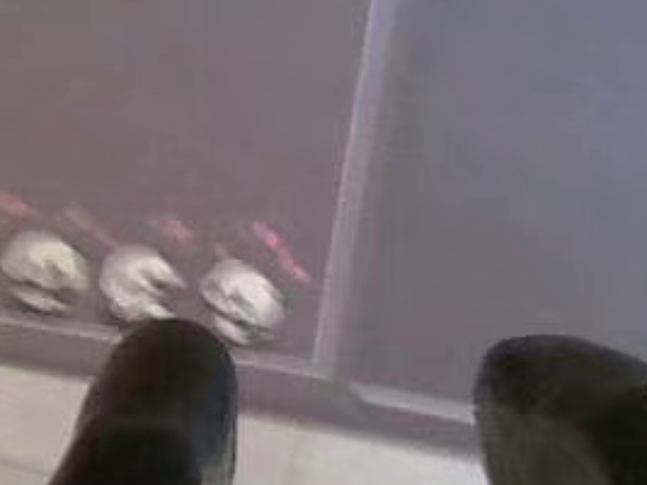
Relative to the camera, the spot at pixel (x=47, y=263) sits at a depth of 62.0 centimeters.
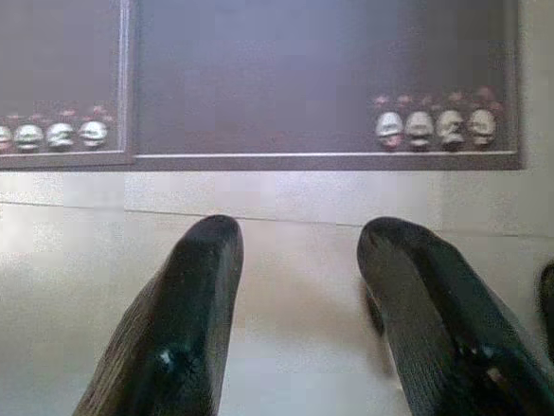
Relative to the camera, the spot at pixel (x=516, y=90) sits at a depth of 61.8 centimeters.
